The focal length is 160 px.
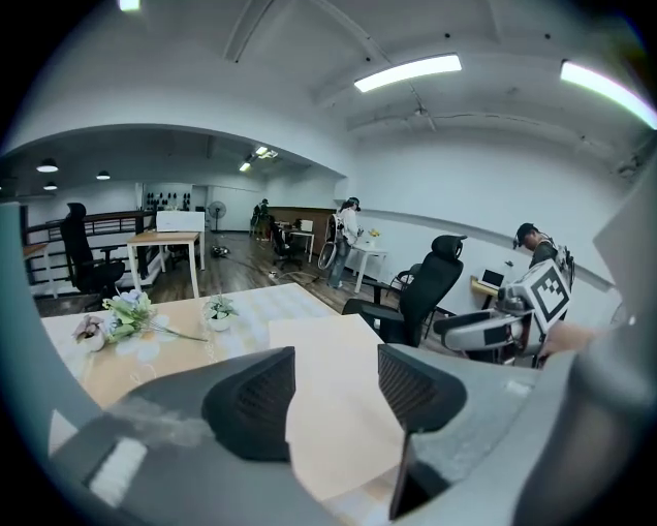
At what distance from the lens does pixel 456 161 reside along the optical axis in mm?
1696

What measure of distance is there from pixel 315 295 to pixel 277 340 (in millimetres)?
2004

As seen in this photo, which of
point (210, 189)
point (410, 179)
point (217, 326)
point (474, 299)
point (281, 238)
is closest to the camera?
point (217, 326)

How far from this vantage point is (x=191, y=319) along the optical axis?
1.097 feet

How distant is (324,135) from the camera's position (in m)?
2.453

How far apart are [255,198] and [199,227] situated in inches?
169.68

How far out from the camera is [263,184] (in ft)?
17.402

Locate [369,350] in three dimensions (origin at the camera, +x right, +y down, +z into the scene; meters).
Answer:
(0.085, 0.185, 0.295)

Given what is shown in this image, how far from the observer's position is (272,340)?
0.272m

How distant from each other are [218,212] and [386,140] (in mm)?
5553

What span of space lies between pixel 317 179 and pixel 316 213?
3.115 feet

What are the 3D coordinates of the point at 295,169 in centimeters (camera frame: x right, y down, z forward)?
(-106.1, -301.1, 460.9)

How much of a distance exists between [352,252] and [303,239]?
5.707ft

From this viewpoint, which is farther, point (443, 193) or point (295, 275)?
point (295, 275)

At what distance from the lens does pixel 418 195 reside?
2204mm

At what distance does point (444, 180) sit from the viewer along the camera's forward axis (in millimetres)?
1878

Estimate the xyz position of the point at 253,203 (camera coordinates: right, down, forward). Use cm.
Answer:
(-276.8, -222.4, 530.5)

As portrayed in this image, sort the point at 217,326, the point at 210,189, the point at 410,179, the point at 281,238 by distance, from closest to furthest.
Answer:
the point at 217,326 < the point at 410,179 < the point at 281,238 < the point at 210,189

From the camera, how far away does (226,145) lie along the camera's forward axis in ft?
12.304

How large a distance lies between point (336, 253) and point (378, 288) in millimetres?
1236

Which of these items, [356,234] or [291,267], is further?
[291,267]

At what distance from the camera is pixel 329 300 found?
7.085ft
